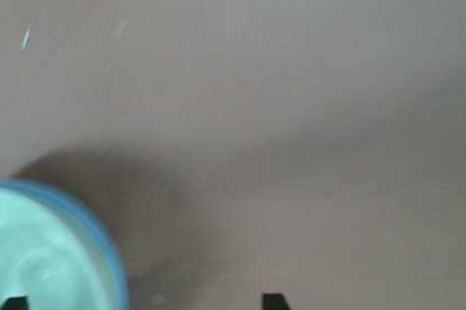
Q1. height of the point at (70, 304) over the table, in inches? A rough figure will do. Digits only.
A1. 1

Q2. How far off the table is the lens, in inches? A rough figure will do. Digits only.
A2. 10

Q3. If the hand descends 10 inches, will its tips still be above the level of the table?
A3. Nope.

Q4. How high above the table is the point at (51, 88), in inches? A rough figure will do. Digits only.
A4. 0

